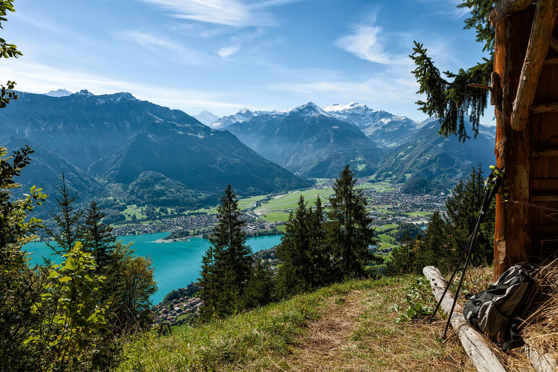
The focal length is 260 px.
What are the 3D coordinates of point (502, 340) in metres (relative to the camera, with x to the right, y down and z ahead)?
(2.68, 1.84, 3.06)

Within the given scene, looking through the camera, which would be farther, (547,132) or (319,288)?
(319,288)

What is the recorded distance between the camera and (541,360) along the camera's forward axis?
250 centimetres

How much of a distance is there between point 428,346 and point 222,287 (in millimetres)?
15940

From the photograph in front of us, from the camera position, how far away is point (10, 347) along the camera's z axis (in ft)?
8.41

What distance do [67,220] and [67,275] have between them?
30.5 feet

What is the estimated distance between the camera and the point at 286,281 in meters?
16.7

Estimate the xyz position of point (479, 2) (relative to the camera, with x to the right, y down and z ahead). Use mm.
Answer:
(4509, -4117, 5766)

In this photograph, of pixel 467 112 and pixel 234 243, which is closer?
pixel 467 112

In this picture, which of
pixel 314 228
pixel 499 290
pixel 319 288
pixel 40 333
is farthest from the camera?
pixel 314 228

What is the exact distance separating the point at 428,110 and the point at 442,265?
1242cm

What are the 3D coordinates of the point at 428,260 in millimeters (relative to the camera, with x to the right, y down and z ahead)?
(9963, 4986, 17094)

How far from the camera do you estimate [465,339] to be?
126 inches

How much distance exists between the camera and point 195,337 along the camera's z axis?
14.4 ft

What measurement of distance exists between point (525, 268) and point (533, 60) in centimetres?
273

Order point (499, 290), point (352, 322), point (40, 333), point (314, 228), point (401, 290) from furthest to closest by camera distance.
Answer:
point (314, 228), point (401, 290), point (352, 322), point (499, 290), point (40, 333)

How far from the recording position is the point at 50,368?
2.72 metres

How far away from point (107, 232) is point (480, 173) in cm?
2616

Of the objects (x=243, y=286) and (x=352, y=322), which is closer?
(x=352, y=322)

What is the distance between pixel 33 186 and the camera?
3.23m

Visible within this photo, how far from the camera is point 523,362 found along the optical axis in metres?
2.70

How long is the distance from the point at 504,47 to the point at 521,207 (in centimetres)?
228

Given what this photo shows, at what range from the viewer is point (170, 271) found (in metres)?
59.3
